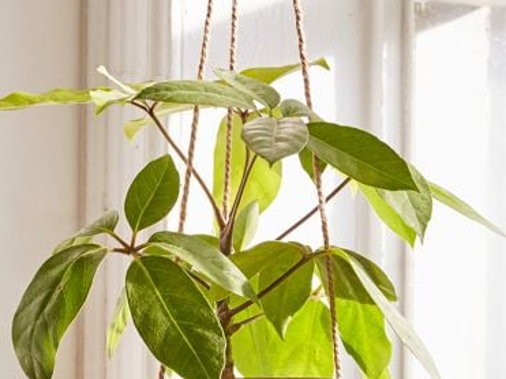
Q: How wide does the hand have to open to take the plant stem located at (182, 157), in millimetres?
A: 4 mm
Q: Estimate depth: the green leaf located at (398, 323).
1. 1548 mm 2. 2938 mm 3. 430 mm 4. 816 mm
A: 1. 1548 mm
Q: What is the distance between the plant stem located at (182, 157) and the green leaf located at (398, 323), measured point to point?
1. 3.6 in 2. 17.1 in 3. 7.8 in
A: 3. 7.8 in
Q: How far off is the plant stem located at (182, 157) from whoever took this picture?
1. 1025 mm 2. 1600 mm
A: 2. 1600 mm
